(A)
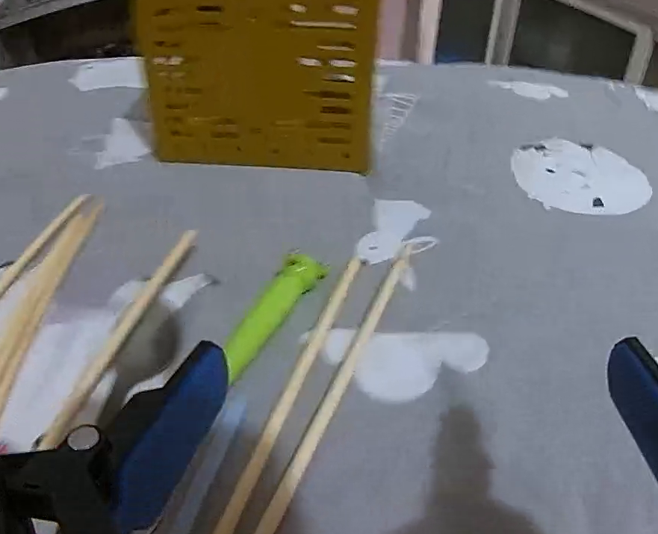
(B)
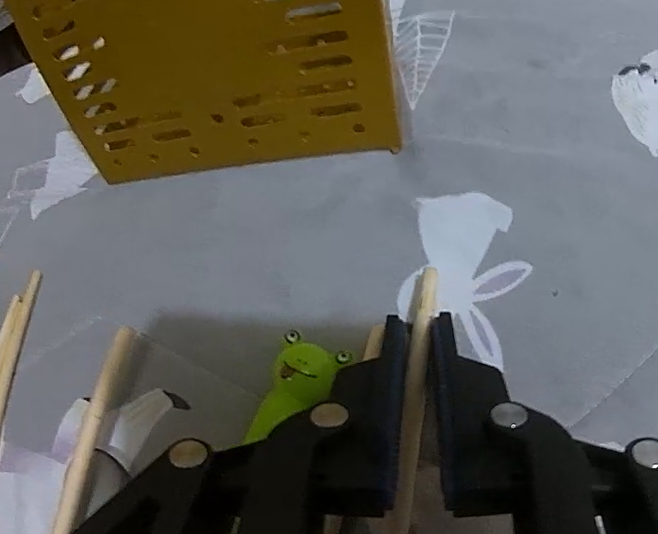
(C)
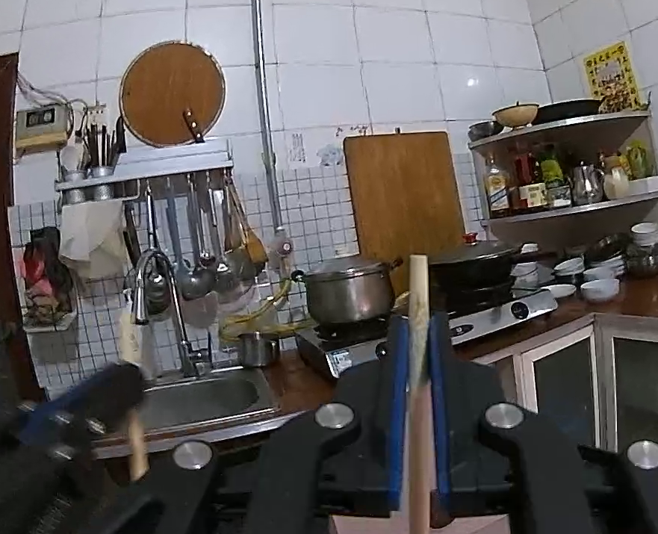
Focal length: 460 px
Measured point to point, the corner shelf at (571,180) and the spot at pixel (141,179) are 1510 millimetres apart.
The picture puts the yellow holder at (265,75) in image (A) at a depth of 255 millimetres.
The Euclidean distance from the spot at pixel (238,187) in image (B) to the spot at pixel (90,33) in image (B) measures 90 millimetres.
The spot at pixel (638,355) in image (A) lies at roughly 84 millimetres from the camera.
